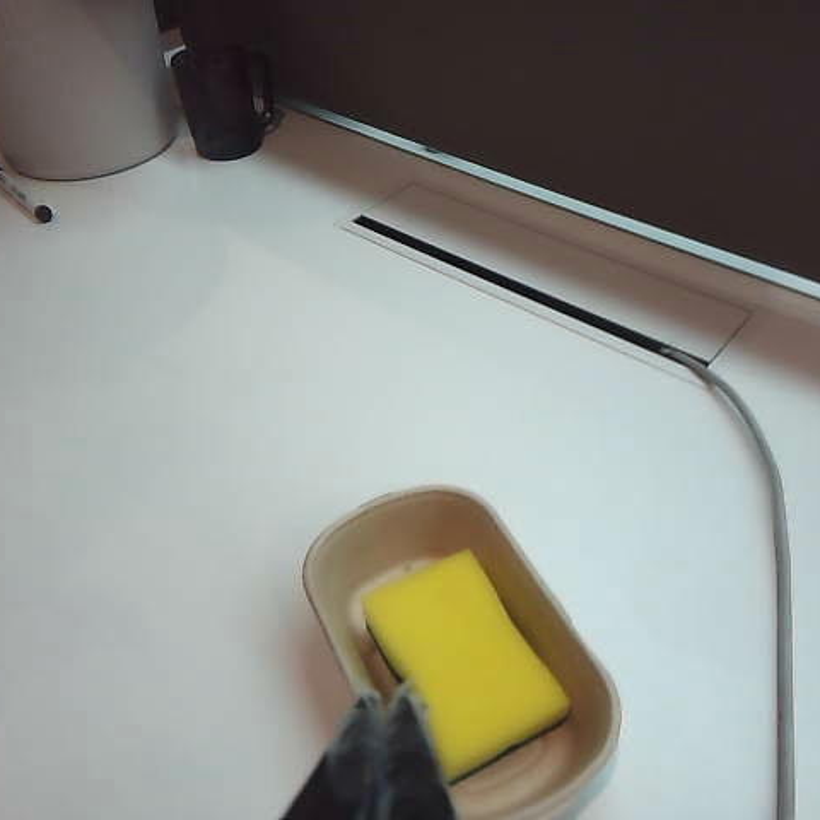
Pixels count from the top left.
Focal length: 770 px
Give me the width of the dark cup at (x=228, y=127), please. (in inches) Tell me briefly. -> About 3.6 inches across.
